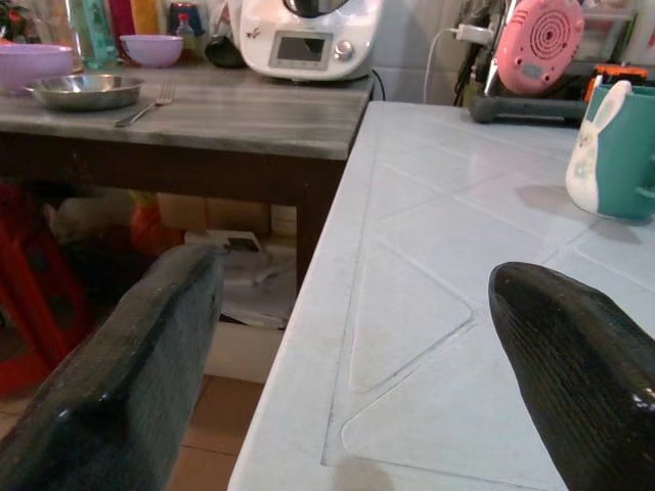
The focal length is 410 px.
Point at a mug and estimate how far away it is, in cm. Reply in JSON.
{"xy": [614, 153], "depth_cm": 29.9}
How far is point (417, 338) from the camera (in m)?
0.198
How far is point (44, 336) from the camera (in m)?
0.912
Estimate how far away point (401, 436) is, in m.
0.152
